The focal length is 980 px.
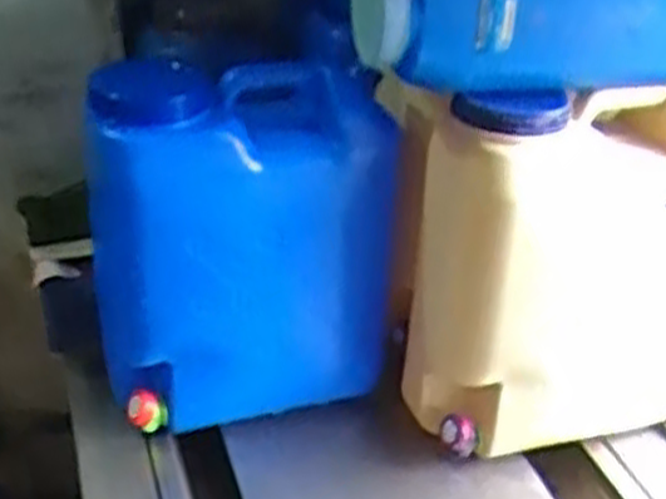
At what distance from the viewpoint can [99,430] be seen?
118.1 cm

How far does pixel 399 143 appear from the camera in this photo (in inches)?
42.21

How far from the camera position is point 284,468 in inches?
44.72

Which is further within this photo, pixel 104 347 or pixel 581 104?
pixel 104 347

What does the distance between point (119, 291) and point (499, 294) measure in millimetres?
413

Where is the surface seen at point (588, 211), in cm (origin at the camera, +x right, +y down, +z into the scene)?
(26.1, -3.9, 100.5)

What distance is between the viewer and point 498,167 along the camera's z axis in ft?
3.131

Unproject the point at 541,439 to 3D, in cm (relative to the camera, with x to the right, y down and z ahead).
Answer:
(23.2, 21.2, 109.7)

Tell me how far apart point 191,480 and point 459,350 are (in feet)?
1.098

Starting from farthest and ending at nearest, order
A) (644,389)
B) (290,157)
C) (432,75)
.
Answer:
(644,389) → (290,157) → (432,75)

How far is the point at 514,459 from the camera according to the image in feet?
3.619

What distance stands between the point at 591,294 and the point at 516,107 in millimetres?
236

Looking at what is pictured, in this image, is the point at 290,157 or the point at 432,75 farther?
the point at 290,157

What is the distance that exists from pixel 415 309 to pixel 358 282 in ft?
0.243

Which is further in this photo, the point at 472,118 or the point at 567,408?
the point at 567,408

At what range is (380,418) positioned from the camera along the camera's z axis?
118.0 centimetres

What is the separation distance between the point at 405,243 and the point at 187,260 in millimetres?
256

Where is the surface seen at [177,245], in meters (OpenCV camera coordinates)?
(-0.159, -0.004, 1.002)

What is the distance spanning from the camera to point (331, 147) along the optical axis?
102.8 cm

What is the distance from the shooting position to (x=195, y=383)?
110.1cm

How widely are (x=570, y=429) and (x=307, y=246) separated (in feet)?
1.179

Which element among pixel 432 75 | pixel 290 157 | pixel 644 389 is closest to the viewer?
pixel 432 75

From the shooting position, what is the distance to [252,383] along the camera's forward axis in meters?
1.139
